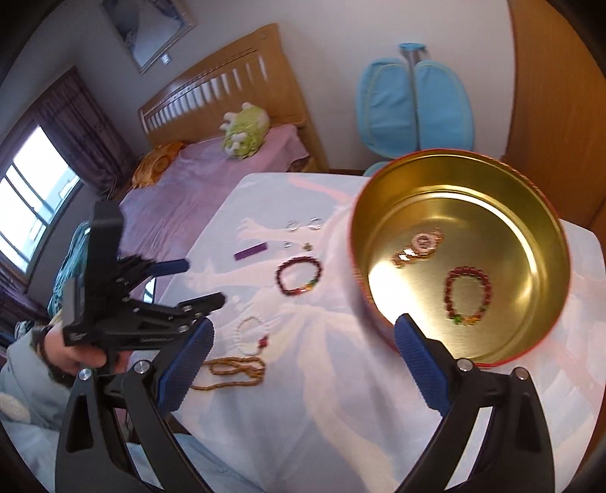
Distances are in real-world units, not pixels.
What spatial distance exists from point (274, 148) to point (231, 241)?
762mm

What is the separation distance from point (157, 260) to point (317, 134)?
1.107m

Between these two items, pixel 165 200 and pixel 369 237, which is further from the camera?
pixel 165 200

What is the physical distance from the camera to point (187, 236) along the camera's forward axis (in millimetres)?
880

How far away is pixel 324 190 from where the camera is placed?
15.71 inches

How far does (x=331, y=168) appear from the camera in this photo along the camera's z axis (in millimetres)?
1471

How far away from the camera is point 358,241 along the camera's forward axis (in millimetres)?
261

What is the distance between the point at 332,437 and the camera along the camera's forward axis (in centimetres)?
18.8

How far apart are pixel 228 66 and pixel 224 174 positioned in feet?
2.225

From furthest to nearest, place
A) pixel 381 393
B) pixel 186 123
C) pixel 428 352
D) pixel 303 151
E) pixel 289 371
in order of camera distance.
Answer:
pixel 186 123 → pixel 303 151 → pixel 289 371 → pixel 381 393 → pixel 428 352

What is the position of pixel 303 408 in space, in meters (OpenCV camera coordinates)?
(-0.003, 0.175, 0.217)

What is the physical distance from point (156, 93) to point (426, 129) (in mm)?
2014

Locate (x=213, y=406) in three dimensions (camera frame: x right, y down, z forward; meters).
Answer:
(-0.125, 0.206, 0.243)

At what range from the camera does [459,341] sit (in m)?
0.197

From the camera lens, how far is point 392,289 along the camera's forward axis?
25.9cm

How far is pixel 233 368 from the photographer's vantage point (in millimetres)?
268
